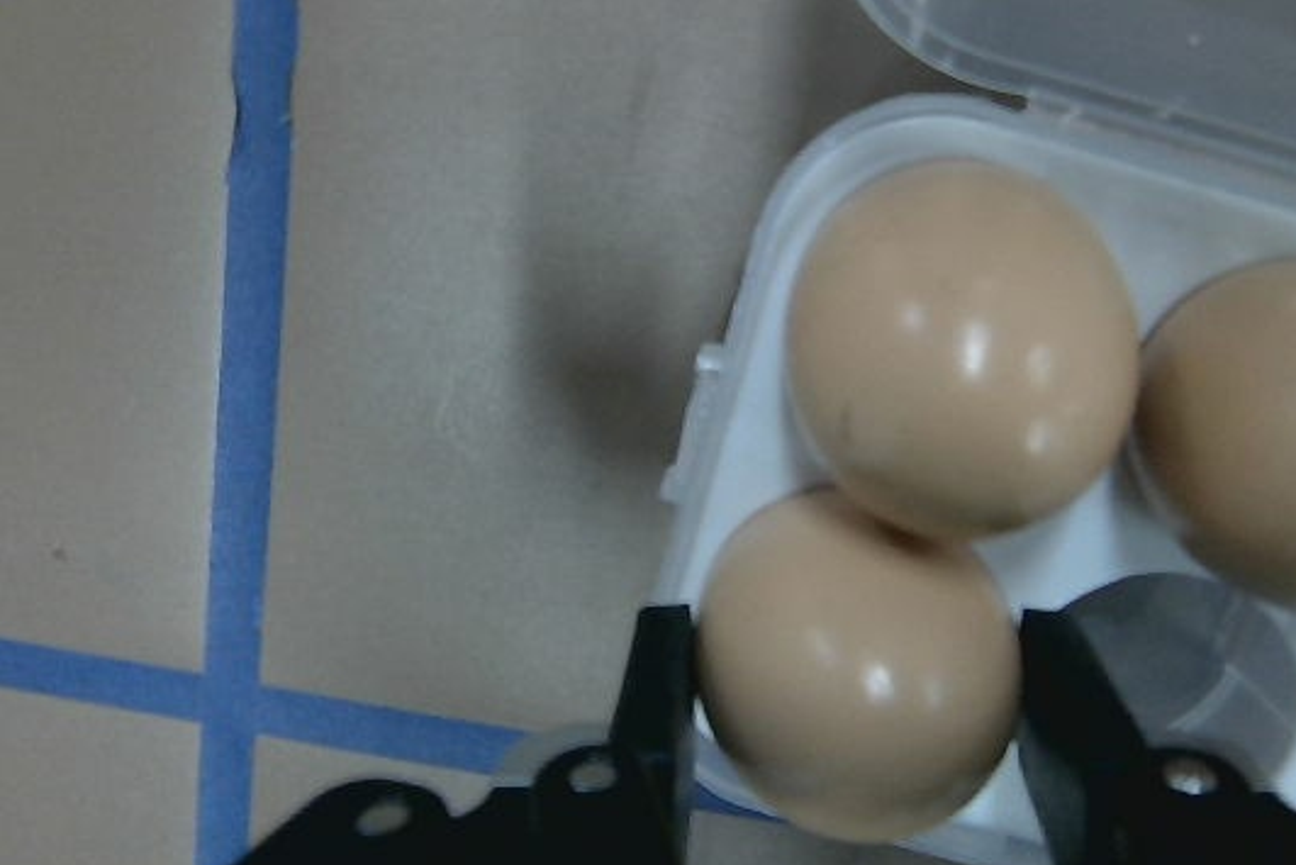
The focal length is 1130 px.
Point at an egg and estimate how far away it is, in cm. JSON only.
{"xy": [856, 693], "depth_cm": 12.7}
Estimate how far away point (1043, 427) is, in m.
0.12
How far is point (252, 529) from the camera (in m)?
0.19
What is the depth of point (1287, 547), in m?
0.12
